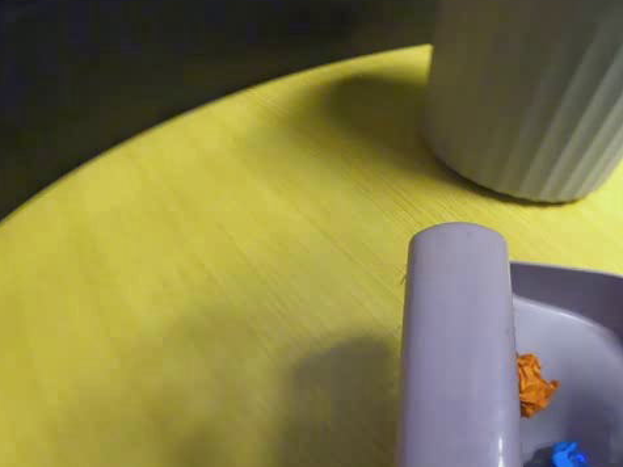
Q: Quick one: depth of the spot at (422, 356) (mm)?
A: roughly 112 millimetres
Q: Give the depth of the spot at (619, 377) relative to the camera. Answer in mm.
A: roughly 164 millimetres
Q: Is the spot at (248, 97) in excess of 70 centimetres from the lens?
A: no
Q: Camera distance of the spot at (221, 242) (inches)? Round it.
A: roughly 12 inches
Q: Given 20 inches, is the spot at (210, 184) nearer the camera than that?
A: yes
